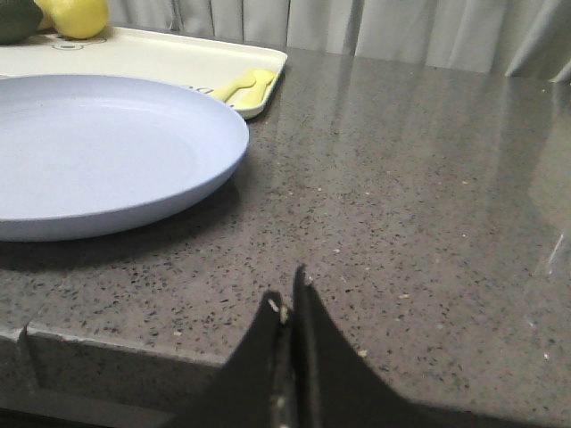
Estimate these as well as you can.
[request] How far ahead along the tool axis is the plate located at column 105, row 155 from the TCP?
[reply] Approximately 8.3 in
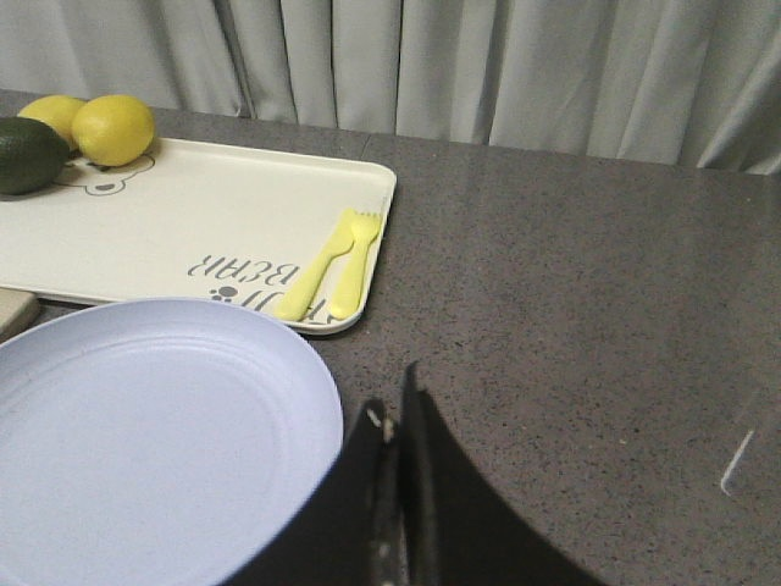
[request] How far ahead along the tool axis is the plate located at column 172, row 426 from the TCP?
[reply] Approximately 8.1 in
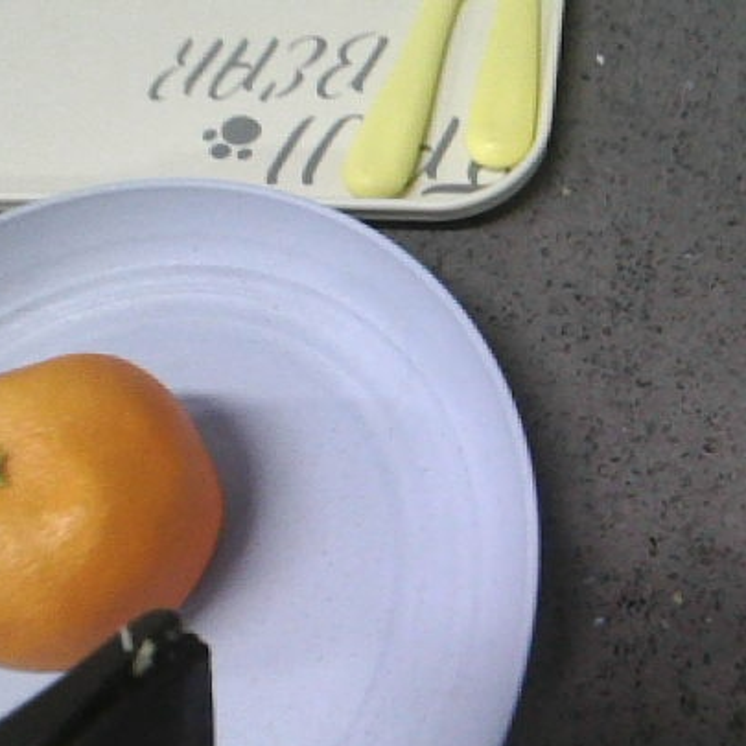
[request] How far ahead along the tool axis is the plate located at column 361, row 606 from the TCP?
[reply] Approximately 4.0 in
